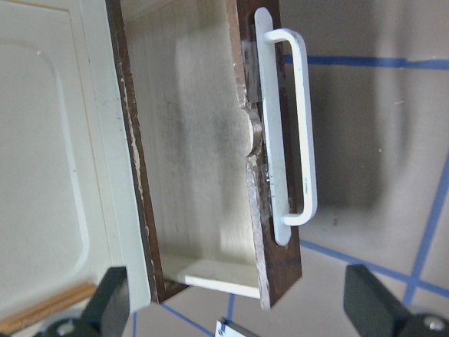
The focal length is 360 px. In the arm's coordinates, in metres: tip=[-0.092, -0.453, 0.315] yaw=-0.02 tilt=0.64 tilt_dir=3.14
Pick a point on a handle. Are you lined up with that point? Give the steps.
Handle: at (269, 36)
Spot straight below the gripper: (393, 167)
Offset right in the picture ≈ -0.070 m
Offset up in the picture ≈ 0.125 m
Picture right, in the arm's axes = (cos(yaw), sin(yaw)) = (cos(-0.02), sin(-0.02)) = (1.000, -0.020)
Picture up, in the arm's axes = (-sin(yaw), cos(yaw)) = (0.020, 1.000)
Move = offset right * picture right + offset up * picture up = -0.070 * (1.000, -0.020) + 0.125 * (0.020, 1.000) = (-0.068, 0.126) m
Goal = tip + move = (-0.092, -0.453) + (-0.068, 0.126) = (-0.160, -0.327) m
Distance to move = sqrt((-0.068)^2 + 0.126^2) = 0.143 m
Lined up (within 0.02 m)? 0.143 >= 0.02, so no
